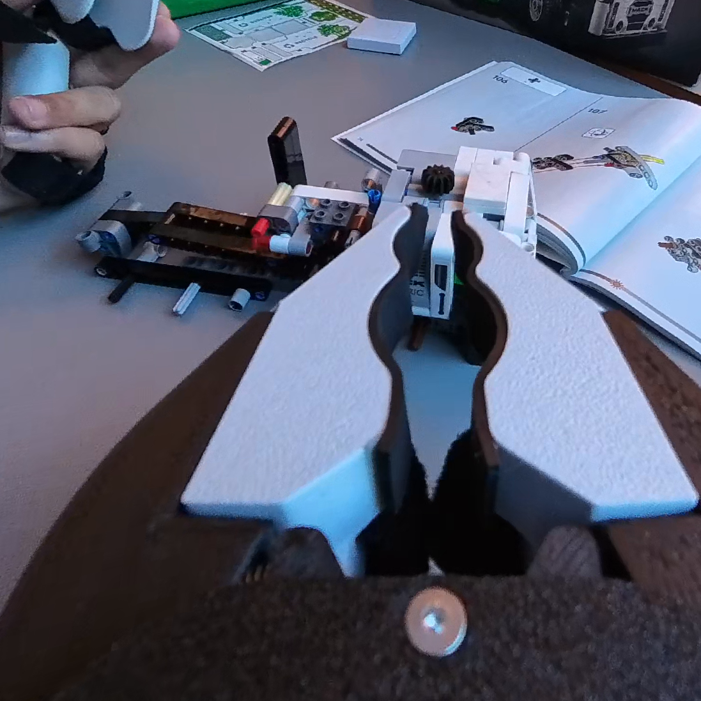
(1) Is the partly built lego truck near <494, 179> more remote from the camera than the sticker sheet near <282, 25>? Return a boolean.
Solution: False
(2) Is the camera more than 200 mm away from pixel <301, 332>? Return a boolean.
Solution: False
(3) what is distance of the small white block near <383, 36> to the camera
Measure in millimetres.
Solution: 408 mm.
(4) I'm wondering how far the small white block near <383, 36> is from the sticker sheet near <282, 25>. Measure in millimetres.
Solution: 107 mm.
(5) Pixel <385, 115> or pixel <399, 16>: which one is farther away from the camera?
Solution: Pixel <399, 16>.
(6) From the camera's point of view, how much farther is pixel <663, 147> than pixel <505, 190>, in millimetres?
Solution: 83 mm.
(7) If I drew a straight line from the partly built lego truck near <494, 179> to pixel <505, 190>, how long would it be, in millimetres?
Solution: 8 mm.
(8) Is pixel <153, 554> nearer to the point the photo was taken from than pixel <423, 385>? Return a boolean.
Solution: True
